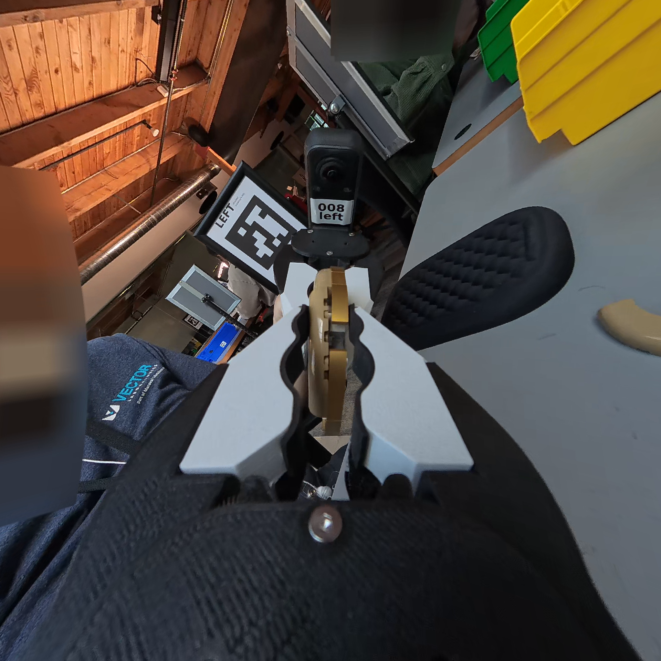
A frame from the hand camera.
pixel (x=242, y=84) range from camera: 14.9 ft
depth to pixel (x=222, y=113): 16.1 ft
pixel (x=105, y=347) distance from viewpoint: 1.3 ft
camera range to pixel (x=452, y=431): 0.2 ft
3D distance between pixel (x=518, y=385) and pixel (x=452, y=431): 0.4 ft
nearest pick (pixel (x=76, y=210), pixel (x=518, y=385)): Pixel (x=518, y=385)
